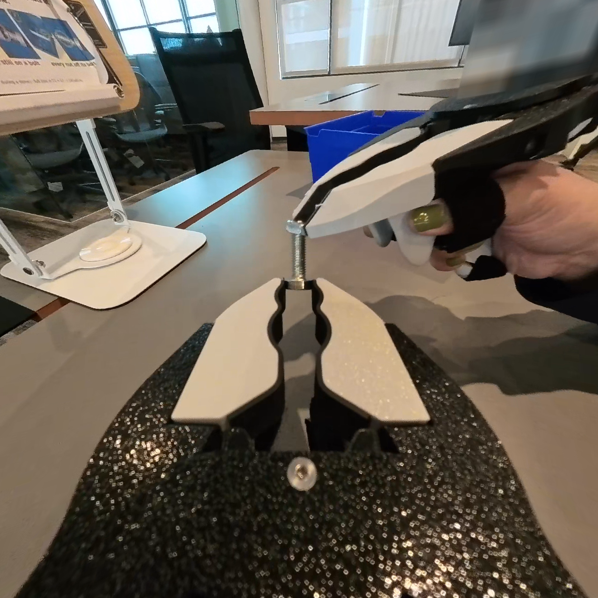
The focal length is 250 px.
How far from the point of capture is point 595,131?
8.027 ft

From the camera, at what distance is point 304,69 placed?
11.270 feet

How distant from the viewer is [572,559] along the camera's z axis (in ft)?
0.384

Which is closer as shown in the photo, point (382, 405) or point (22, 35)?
point (382, 405)

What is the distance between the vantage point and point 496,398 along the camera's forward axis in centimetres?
17.5

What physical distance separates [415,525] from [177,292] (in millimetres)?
285

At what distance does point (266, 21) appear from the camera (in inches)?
126.65

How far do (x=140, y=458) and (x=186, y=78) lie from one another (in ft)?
5.080

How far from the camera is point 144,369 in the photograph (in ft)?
0.677

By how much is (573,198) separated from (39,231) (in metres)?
2.928

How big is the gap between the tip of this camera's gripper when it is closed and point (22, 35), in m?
0.359

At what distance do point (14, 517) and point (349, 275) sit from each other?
0.300 meters

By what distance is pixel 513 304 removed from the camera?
24.0cm

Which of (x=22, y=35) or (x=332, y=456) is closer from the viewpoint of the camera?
(x=332, y=456)

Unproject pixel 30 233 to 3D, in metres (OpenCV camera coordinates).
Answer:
(-2.110, -0.518, 1.973)

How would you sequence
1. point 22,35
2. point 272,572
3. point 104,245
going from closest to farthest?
1. point 272,572
2. point 22,35
3. point 104,245

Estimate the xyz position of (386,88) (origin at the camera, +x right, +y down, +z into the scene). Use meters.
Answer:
(0.358, -0.861, 1.028)

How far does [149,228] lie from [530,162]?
17.25 inches

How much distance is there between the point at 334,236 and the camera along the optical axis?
35.3cm

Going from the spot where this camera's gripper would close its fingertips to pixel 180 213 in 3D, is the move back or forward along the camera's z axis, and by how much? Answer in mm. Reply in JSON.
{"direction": "forward", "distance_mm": 297}

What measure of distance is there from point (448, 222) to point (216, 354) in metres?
0.116

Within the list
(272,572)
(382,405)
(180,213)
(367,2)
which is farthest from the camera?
(367,2)

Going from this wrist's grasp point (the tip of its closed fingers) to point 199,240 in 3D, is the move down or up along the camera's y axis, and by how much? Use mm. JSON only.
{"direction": "up", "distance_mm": 74}

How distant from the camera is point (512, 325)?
221mm

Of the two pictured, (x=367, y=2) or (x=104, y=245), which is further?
(x=367, y=2)

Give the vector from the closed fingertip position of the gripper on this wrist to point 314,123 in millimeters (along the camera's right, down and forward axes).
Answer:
(40, -453, 517)

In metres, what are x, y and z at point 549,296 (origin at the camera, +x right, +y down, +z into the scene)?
(0.156, -0.002, 0.156)
